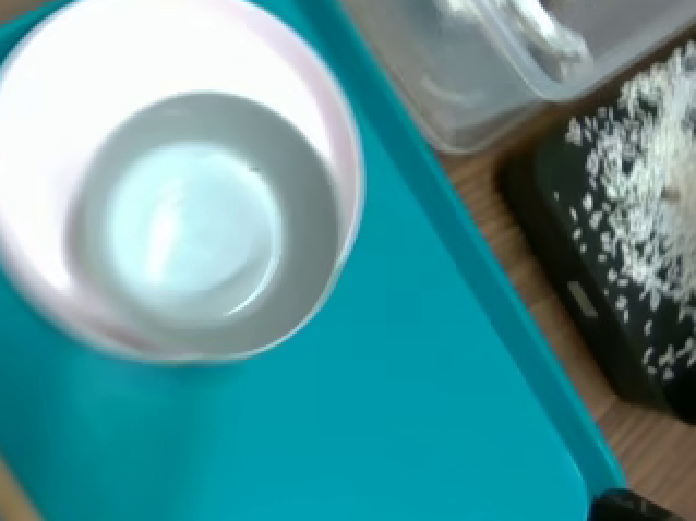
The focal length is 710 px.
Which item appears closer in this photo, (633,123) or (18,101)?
(18,101)

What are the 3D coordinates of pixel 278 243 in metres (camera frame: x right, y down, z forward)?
(-0.037, -0.009, 0.361)

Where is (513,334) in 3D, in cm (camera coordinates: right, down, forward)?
(9.1, 4.2, 41.3)

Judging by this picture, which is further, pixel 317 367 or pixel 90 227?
pixel 317 367

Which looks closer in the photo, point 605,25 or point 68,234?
point 68,234

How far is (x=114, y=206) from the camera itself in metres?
0.333

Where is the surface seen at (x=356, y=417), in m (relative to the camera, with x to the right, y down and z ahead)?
(0.003, 0.083, 0.379)

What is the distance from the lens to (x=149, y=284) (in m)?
0.336

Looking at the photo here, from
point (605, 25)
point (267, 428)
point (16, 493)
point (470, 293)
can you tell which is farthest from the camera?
point (605, 25)

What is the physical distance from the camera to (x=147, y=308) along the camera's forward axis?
33.1cm

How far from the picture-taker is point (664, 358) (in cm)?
45.9

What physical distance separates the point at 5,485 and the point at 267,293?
0.152 metres

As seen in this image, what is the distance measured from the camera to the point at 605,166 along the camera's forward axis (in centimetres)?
45.6

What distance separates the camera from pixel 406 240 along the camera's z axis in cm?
40.1

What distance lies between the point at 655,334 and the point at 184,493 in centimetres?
29.8

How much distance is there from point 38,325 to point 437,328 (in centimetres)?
21.2

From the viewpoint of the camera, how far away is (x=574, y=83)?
32.3 cm

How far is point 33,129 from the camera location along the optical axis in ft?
1.032

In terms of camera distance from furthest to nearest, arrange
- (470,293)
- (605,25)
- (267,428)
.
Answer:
1. (605,25)
2. (470,293)
3. (267,428)

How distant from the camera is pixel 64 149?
32.5cm

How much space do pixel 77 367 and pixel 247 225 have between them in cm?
10.9

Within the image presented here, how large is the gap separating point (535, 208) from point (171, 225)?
0.199 metres

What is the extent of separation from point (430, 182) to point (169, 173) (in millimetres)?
143
